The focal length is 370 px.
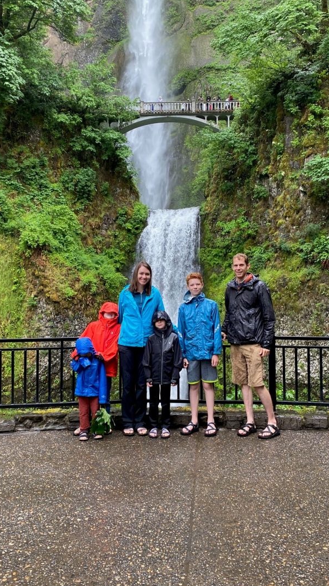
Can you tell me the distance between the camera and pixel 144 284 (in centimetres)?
467

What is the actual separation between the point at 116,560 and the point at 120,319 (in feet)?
9.04

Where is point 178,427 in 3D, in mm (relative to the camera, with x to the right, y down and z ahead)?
(186, 1825, 5006)

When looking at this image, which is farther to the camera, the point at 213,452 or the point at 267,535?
the point at 213,452

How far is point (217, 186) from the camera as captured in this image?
17184mm

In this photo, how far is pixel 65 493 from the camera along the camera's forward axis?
11.0 ft

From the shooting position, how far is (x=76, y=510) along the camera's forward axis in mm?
3079

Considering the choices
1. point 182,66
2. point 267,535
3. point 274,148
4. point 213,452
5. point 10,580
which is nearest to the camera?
point 10,580

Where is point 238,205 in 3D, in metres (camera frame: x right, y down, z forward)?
(3.13, -3.70, 15.48)

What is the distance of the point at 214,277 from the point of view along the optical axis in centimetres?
1516

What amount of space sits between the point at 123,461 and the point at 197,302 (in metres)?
2.05

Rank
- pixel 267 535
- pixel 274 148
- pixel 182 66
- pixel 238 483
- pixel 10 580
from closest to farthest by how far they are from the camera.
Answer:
1. pixel 10 580
2. pixel 267 535
3. pixel 238 483
4. pixel 274 148
5. pixel 182 66

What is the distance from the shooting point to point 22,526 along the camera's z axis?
113 inches

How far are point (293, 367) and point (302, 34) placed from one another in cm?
1169

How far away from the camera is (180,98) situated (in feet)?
106

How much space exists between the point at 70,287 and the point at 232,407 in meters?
9.40

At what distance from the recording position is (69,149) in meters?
17.1

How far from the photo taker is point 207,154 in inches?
678

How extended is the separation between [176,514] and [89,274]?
38.8ft

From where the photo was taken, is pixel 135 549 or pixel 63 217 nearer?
pixel 135 549

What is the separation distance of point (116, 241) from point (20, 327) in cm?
676

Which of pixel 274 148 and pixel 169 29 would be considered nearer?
pixel 274 148

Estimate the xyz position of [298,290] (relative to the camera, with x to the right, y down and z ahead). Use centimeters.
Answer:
(419, -7, 1148)
